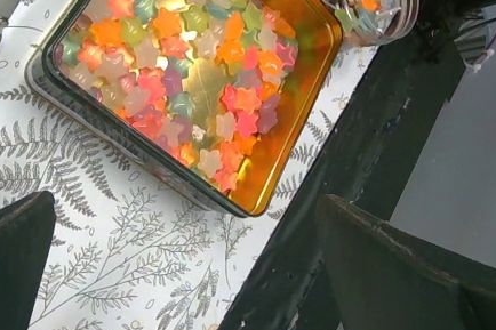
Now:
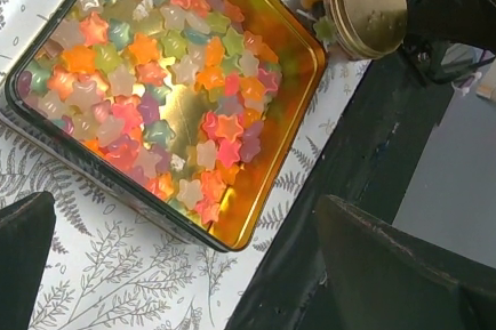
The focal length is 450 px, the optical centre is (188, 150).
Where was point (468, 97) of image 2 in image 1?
[479, 74]
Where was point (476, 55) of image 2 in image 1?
[489, 32]
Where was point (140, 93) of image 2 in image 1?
[163, 65]
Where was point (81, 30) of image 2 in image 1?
[109, 4]
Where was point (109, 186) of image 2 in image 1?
[134, 154]
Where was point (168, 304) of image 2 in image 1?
[188, 266]
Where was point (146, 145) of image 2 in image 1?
[169, 116]
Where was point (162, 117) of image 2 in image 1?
[185, 89]
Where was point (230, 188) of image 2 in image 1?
[247, 159]
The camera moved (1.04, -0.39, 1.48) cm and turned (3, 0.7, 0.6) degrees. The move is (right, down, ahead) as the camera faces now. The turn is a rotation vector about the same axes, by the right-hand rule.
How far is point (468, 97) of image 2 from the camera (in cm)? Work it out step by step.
Match in image 1: (479, 74)
Lens distortion: small
Corrected for the turn = (479, 74) rotated by (-3, -0.7, -0.6) degrees = (468, 96)
Shift in y = 96 - 97 = -1 px, too small to triangulate
Depth: about 56.2 cm
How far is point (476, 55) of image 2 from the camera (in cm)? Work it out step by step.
Match in image 1: (489, 32)
Lens distortion: small
Corrected for the turn = (489, 32) rotated by (-3, -0.7, -0.6) degrees = (476, 55)
Shift in x = 476 - 476 = 0 px, too small to triangulate
Depth: about 56.5 cm
